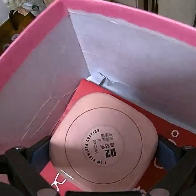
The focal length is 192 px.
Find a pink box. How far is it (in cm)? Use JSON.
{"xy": [156, 18], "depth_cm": 9.4}
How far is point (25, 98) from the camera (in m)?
0.126
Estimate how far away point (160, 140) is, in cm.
11.7
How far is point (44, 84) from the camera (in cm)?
13.8
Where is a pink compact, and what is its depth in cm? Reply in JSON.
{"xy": [104, 148], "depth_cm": 11.2}
